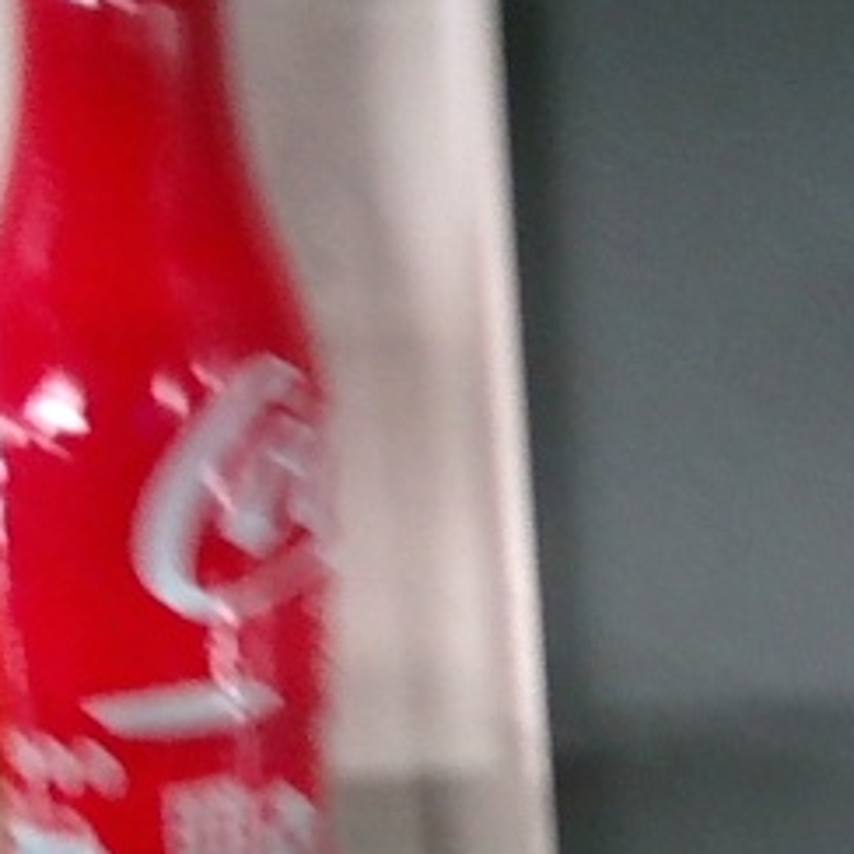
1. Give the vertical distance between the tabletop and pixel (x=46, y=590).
~2.1 inches
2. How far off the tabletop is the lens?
~8.8 inches
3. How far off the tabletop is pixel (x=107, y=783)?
~2.2 inches
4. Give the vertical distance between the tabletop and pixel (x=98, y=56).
~1.7 inches
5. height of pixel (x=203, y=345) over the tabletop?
~1.9 inches
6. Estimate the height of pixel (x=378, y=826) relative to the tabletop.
~0.0 inches
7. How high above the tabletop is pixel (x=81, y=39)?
~1.7 inches
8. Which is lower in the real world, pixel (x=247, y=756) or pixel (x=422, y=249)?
pixel (x=422, y=249)
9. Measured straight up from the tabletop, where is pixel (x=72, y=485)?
~2.2 inches
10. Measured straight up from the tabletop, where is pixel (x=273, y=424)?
~1.7 inches
